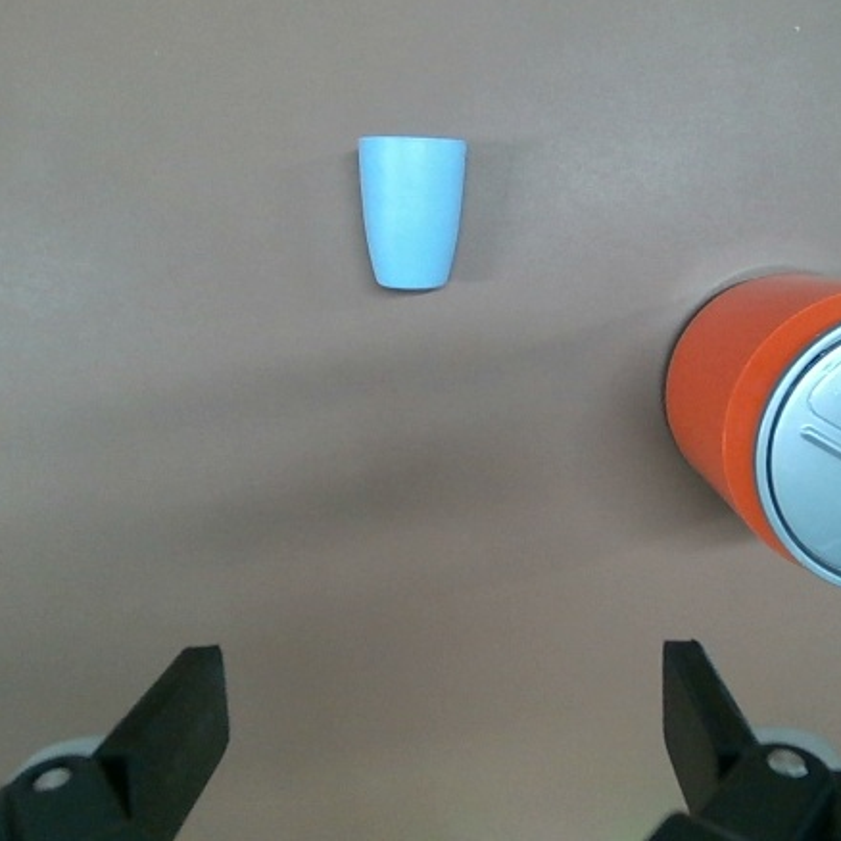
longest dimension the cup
Best guess, 11.0 centimeters.

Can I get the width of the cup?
About 7.3 centimeters.

